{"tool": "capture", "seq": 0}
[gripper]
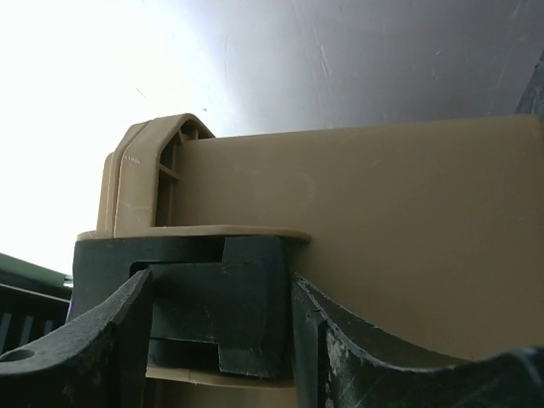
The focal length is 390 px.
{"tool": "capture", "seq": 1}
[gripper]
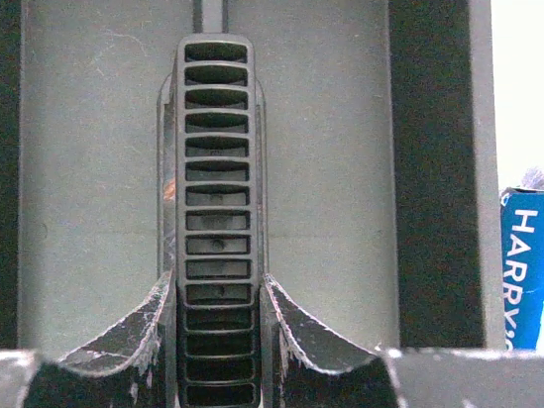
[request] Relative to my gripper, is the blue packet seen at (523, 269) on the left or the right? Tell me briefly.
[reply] Should be right.
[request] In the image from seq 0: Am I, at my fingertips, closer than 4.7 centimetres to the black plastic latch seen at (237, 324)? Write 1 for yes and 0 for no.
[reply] 1
